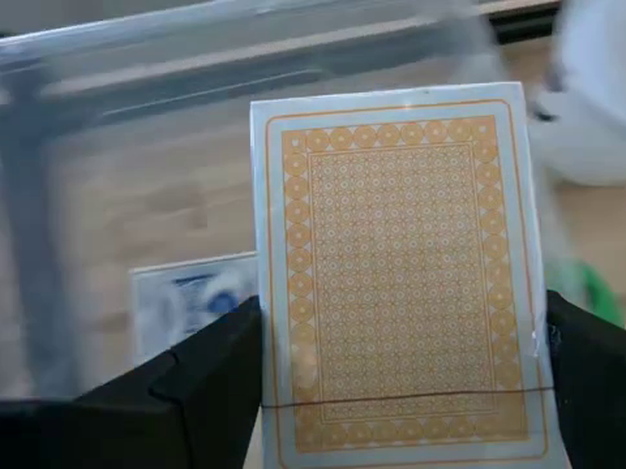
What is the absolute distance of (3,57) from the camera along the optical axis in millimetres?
338

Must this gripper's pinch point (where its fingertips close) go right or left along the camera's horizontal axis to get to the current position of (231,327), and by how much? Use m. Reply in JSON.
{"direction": "left", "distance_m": 0.038}

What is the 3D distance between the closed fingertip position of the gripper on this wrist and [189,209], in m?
0.243

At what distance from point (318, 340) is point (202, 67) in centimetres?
30.7

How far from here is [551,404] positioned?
8.3 cm

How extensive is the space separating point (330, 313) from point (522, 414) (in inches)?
1.79

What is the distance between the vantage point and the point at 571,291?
232mm

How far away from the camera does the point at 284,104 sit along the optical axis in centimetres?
10.0

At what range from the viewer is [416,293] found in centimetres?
9.0

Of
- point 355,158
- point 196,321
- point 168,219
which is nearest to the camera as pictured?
point 355,158

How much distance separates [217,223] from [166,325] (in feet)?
0.258

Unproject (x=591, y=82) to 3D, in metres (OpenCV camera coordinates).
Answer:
(0.167, -0.092, 0.237)

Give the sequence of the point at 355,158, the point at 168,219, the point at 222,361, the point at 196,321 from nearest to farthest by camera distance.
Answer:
the point at 222,361 < the point at 355,158 < the point at 196,321 < the point at 168,219

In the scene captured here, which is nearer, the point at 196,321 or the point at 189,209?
the point at 196,321

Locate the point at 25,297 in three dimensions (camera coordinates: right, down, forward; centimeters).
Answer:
(-19.6, 4.4, 31.0)

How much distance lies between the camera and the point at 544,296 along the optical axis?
0.283ft

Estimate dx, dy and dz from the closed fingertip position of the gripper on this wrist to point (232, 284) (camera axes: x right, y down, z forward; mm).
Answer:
(-74, 13, 180)

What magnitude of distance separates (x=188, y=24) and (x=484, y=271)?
339 mm

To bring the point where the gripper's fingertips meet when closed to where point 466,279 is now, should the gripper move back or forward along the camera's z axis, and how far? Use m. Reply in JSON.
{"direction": "back", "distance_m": 0.019}

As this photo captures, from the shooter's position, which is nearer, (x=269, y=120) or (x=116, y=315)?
(x=269, y=120)

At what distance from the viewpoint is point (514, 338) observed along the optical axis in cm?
8.6

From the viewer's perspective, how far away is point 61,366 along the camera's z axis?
0.983ft

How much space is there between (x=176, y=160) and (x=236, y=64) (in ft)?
0.296

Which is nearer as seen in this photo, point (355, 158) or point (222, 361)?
point (222, 361)

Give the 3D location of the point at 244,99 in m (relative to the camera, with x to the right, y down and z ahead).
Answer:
(-0.052, -0.105, 0.337)

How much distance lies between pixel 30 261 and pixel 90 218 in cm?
4.9

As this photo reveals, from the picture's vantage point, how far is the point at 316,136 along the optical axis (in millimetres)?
98
